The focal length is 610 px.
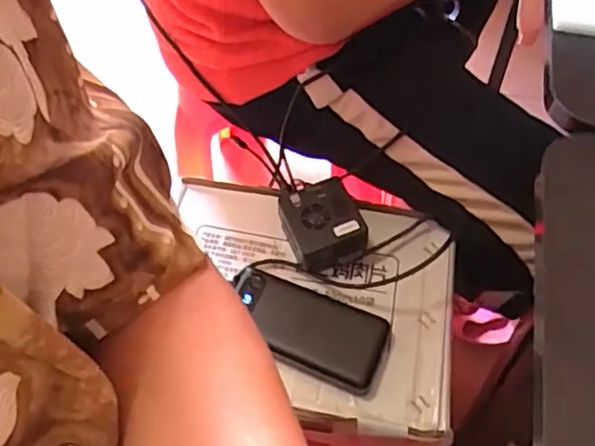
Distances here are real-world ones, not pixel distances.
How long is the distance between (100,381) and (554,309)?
0.206 m

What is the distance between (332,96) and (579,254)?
0.370 metres

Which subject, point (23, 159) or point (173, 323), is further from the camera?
point (173, 323)

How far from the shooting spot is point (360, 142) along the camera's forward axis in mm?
650

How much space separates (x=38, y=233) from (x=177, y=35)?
1.596 feet

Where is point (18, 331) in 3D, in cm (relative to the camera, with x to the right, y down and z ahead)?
(-9.0, 3.4, 19.9)

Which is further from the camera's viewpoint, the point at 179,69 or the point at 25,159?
the point at 179,69

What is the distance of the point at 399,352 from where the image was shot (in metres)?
0.618

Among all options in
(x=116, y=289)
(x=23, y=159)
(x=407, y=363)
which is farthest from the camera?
(x=407, y=363)

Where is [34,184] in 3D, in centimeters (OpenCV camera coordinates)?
(-8.9, -1.4, 20.4)

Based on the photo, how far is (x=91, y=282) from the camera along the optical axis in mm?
250

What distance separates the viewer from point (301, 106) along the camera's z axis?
2.132ft

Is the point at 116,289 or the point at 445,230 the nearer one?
the point at 116,289

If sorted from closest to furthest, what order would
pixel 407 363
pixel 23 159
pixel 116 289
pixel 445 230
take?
pixel 23 159
pixel 116 289
pixel 407 363
pixel 445 230

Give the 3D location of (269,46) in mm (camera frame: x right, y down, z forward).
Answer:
(-29, -185, 619)

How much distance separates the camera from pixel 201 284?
0.285 m

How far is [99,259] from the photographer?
0.250m

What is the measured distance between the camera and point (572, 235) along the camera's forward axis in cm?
31.4

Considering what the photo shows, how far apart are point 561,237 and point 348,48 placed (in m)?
0.379

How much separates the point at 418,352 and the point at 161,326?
40.4 centimetres

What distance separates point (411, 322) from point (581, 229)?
33.1 cm

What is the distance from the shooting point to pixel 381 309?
640 millimetres

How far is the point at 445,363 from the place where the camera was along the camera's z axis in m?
0.619
